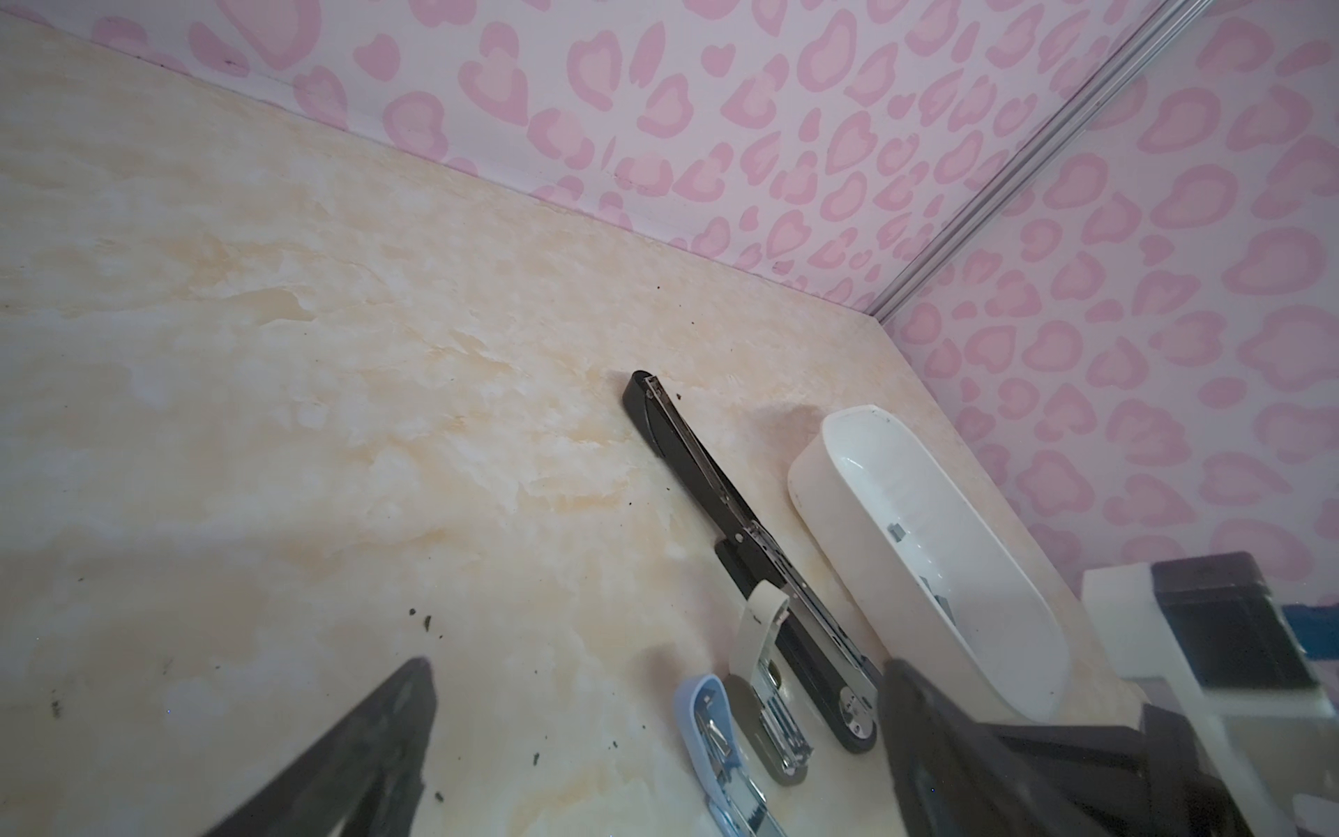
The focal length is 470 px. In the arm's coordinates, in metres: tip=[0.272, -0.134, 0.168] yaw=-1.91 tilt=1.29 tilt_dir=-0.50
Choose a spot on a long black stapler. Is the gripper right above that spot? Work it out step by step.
Long black stapler: pixel (839, 675)
Going straight down, the gripper lands at: (460, 806)
Gap right in the image ≈ 0.226 m
Gap up in the image ≈ 0.074 m
Image right, in the arm's axes = (cos(yaw), sin(yaw)) = (cos(-1.91), sin(-1.91)) = (-0.333, -0.943)
Image up, in the arm's axes = (-sin(yaw), cos(yaw)) = (0.943, -0.333)
Move = gap right * image right + gap up * image up = 0.226 * (-0.333, -0.943) + 0.074 * (0.943, -0.333) = (-0.005, -0.238) m
Goal = tip + move = (0.272, -0.134) + (-0.005, -0.238) = (0.267, -0.372) m
Length of the move = sqrt((-0.005)^2 + (-0.238)^2) = 0.238 m
Lined up (within 0.02 m)? 0.238 >= 0.02, so no
